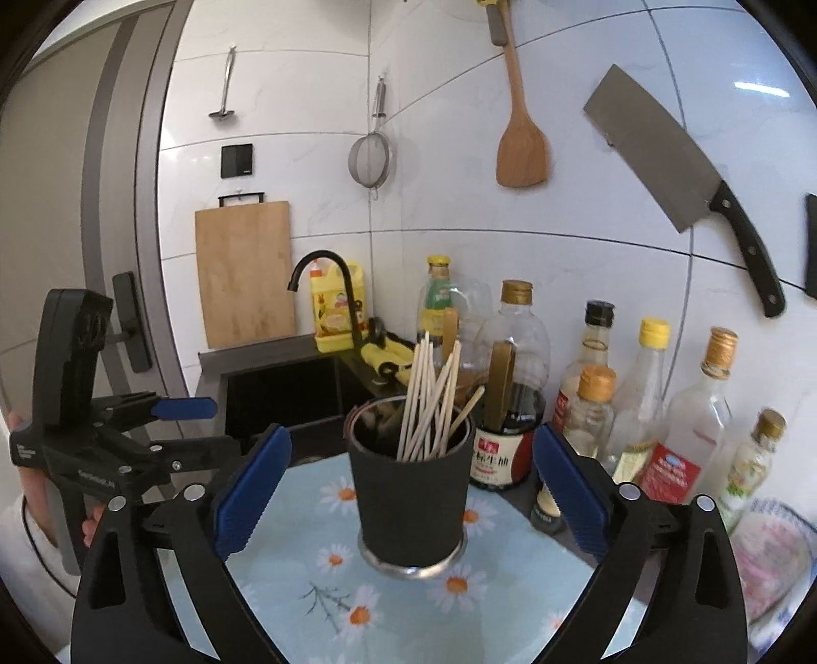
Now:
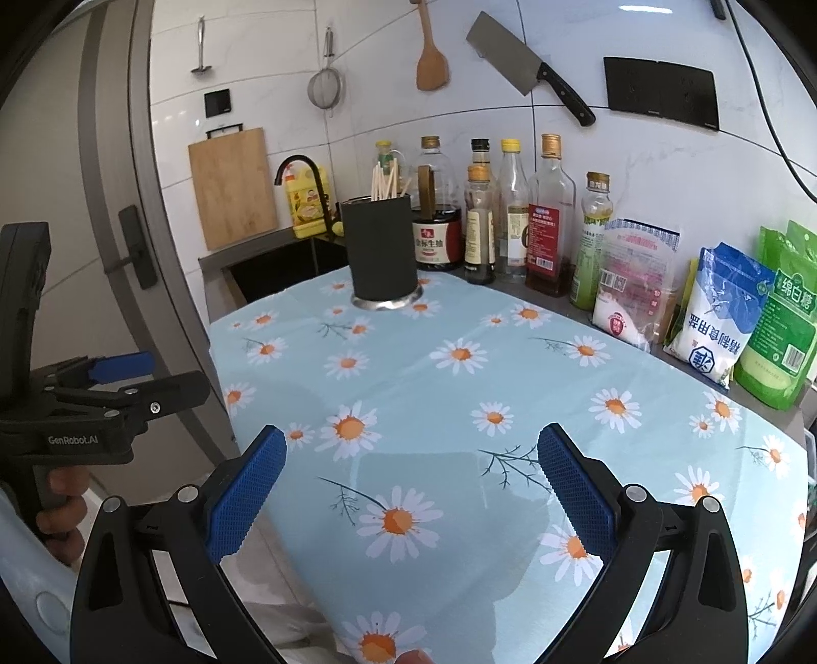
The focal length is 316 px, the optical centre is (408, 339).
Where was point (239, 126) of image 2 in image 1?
[259, 196]
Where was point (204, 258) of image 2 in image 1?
[205, 354]
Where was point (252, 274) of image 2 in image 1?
[258, 389]
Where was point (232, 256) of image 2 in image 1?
[236, 360]
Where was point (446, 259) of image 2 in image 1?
[507, 480]
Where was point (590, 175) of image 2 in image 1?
[763, 423]
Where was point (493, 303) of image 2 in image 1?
[561, 583]
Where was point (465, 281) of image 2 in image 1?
[529, 525]
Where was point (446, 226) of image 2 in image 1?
[517, 440]
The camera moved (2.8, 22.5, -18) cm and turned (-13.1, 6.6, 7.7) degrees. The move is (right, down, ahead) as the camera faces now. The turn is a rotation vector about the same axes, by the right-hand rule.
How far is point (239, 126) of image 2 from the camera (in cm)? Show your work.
Match in image 1: (259, 196)
Lens distortion: too large to triangulate
Depth ≈ 72.3 cm
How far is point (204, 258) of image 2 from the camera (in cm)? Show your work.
Match in image 1: (205, 354)
Lens distortion: too large to triangulate
Depth ≈ 83.8 cm
